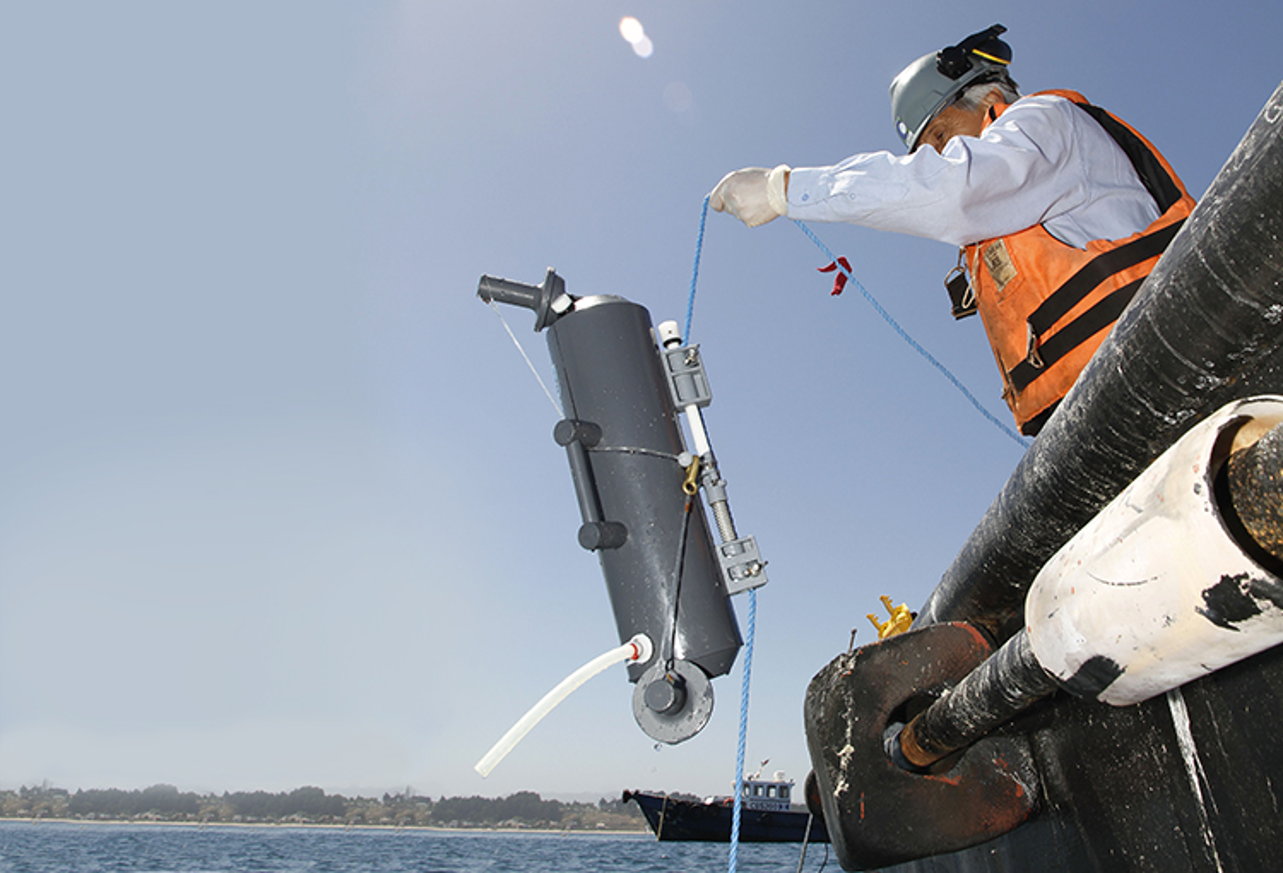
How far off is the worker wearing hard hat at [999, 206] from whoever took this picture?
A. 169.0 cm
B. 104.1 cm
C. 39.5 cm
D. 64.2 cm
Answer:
A.
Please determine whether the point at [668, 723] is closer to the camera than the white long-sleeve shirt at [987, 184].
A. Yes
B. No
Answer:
B.
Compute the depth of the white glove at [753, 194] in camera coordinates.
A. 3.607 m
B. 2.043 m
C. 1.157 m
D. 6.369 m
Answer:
B.
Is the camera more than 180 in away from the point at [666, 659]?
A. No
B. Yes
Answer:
A.
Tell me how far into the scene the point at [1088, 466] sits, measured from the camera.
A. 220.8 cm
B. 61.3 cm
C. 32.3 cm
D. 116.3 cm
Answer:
D.
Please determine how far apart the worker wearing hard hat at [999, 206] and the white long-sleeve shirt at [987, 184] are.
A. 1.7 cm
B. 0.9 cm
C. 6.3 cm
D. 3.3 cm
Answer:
C.
